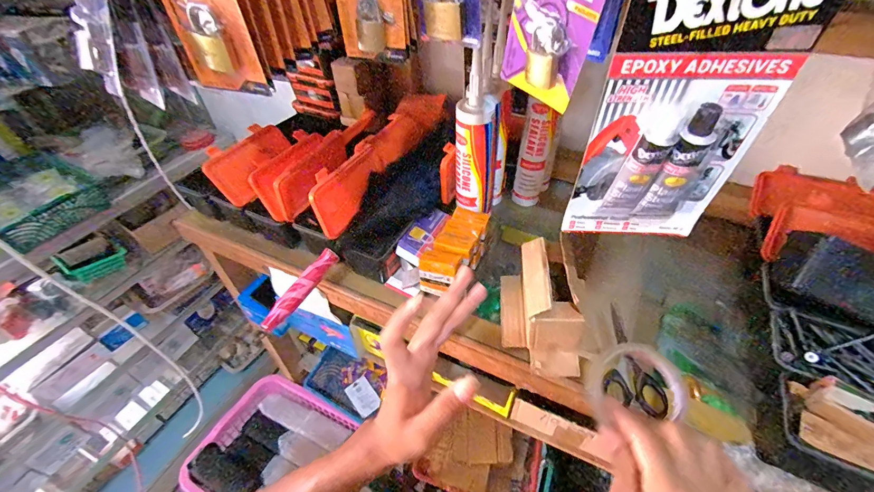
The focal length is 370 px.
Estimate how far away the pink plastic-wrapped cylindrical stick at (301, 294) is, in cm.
46.5
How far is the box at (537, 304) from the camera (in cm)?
44.7
